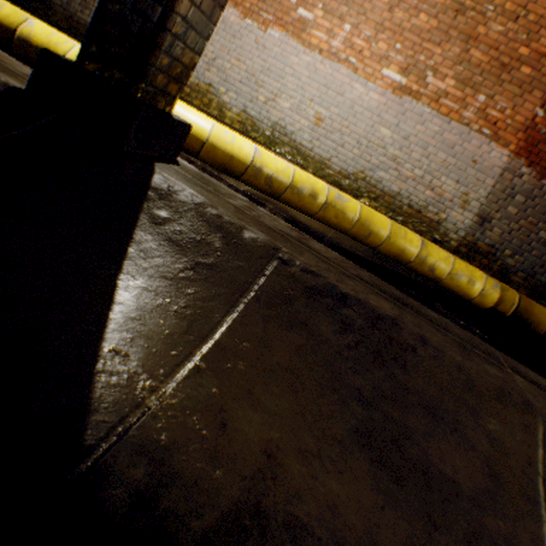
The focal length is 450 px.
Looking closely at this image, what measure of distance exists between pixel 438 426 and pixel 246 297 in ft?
2.78

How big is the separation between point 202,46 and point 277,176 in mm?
2164

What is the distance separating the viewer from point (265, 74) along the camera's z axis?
22.7ft

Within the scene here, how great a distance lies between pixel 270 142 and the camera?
23.3 ft

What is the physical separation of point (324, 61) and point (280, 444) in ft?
21.5

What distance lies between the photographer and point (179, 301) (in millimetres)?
1633

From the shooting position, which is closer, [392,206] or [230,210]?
[230,210]

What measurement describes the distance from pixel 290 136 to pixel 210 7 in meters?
4.76

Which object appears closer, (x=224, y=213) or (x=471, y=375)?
(x=471, y=375)

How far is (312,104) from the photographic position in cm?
685

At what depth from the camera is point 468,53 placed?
6.18 m

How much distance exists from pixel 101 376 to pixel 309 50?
6.68m

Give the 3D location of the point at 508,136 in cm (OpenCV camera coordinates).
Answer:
(332, -193, 634)

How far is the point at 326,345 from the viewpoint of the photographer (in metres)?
1.76

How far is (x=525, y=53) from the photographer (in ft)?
19.5

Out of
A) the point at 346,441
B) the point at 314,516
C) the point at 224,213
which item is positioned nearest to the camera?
the point at 314,516

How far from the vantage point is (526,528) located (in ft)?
4.95

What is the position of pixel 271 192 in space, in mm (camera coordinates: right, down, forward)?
(-19, -853, 4706)

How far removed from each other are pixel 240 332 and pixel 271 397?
275 millimetres

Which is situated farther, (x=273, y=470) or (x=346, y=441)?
(x=346, y=441)

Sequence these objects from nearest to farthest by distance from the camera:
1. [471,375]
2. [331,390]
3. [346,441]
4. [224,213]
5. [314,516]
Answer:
1. [314,516]
2. [346,441]
3. [331,390]
4. [471,375]
5. [224,213]

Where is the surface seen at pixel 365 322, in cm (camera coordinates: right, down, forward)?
(38, 20, 190)

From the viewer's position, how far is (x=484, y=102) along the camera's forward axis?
6.31 metres
